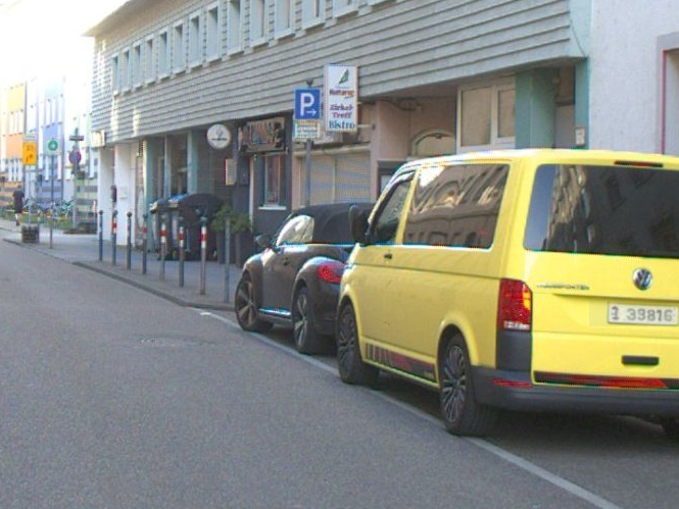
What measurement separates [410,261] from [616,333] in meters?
2.29

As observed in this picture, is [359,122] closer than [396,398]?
No

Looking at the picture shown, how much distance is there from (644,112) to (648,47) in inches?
25.3

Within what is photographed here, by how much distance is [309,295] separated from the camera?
16.6 metres

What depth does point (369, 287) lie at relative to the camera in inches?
544

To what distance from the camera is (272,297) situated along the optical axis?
18.4 metres

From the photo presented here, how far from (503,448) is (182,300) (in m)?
13.6

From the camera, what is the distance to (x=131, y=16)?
4619 centimetres

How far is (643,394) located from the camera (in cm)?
1064

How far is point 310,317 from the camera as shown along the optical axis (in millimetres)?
16619

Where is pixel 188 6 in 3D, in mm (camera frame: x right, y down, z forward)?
(-3567, -5587, 38609)

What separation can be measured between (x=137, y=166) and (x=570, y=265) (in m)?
38.9

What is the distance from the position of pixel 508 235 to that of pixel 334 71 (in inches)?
603

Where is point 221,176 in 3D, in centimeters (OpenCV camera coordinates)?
(-265, -165, 3683)

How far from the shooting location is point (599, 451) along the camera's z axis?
35.8 feet

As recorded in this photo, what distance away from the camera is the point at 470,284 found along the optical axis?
443 inches

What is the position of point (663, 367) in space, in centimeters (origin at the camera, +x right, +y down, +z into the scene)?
(205, 68, 1079)

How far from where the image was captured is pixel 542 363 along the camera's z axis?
10.7 meters

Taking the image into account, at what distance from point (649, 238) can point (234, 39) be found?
24.2 meters
